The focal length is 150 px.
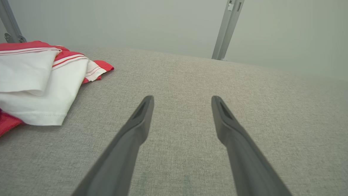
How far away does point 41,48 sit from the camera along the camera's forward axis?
21.3 centimetres

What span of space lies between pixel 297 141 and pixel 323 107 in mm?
149

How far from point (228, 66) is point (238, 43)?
0.411 meters

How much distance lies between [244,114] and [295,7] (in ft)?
2.146

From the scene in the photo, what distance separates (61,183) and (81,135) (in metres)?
0.053

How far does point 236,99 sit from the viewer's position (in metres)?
0.258

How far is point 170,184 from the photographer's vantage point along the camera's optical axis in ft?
0.501

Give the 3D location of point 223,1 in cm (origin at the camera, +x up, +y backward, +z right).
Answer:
(39.2, -56.5, 20.3)

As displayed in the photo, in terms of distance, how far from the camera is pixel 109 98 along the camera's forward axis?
0.228m

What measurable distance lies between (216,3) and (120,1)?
388 millimetres

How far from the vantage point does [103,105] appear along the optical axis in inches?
8.53

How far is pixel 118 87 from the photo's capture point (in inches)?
9.77

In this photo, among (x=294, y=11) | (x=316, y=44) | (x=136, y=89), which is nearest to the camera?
(x=136, y=89)

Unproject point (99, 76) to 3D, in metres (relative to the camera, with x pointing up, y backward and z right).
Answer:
(0.039, -0.260, -0.132)

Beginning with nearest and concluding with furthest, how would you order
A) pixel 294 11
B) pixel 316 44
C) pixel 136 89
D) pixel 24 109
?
pixel 24 109 < pixel 136 89 < pixel 294 11 < pixel 316 44

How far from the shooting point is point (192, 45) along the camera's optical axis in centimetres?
69.3

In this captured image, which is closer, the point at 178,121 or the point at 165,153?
the point at 165,153

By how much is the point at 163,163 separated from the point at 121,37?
25.59 inches

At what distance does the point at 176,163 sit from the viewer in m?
0.168

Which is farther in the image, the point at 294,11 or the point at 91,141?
the point at 294,11

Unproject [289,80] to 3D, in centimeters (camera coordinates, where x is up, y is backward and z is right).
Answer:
(4.4, -34.8, 28.9)

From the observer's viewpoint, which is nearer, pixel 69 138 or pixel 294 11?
pixel 69 138

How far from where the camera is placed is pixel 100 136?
0.181 m
